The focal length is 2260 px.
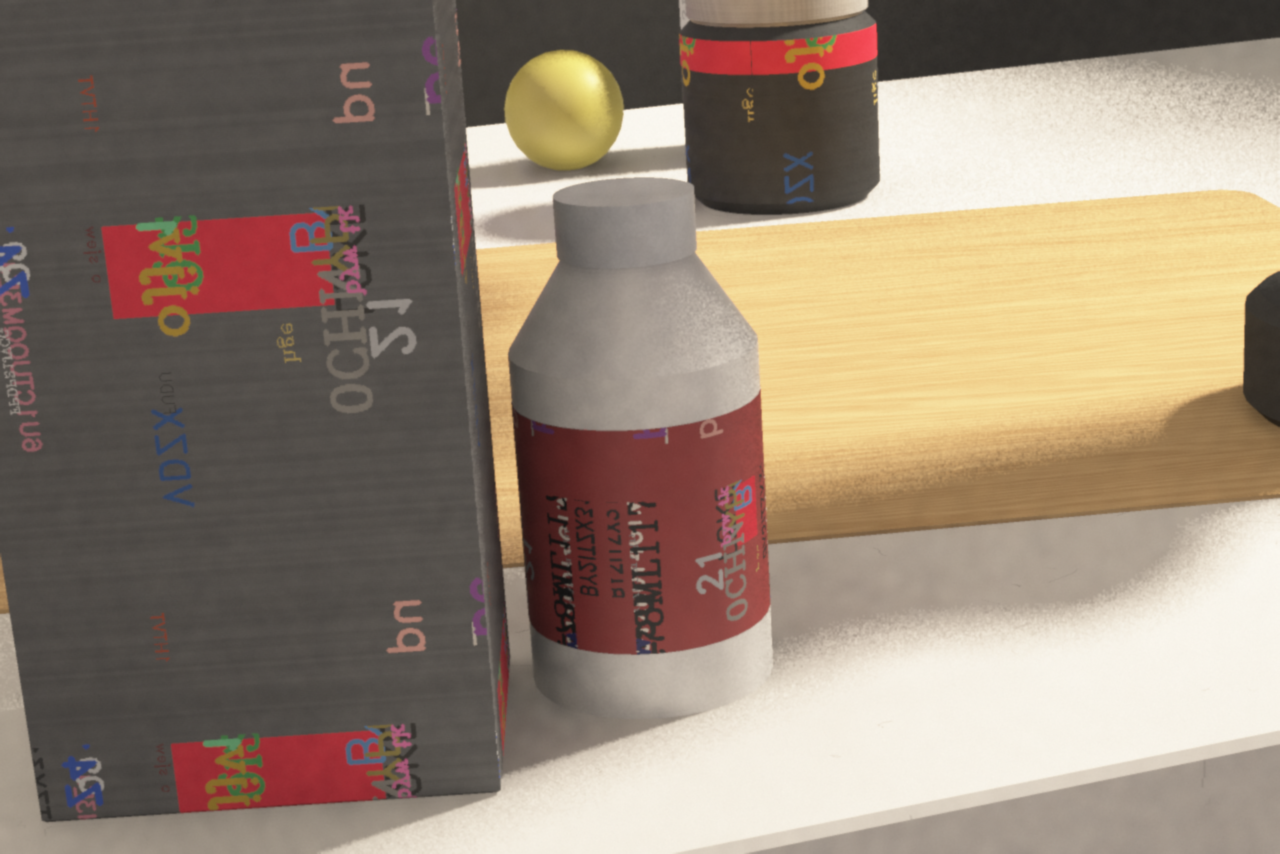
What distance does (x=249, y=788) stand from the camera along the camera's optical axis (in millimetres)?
452

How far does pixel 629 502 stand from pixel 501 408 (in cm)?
24.2

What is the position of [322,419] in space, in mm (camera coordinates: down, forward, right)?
(-1, 429, -60)

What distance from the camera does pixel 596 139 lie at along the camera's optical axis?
1.056m

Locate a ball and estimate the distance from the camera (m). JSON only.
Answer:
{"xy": [564, 110], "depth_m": 1.045}

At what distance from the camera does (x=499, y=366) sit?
2.468 feet

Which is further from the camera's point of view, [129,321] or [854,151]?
[854,151]

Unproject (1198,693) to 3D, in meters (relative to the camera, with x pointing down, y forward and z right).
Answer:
(0.057, 0.479, 0.119)

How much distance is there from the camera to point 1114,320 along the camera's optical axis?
76.1 centimetres

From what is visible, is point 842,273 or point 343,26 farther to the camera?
point 842,273

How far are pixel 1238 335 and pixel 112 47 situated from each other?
43.9cm

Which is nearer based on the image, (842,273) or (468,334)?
(468,334)

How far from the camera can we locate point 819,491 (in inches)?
24.15

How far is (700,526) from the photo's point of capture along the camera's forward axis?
1.553ft

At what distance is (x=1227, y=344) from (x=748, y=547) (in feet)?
0.976

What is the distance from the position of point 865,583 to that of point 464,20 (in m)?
0.827

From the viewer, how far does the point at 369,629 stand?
0.442m

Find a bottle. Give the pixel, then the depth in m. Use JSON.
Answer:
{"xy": [640, 464], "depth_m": 0.466}

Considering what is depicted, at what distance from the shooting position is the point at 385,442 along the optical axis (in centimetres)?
43.1
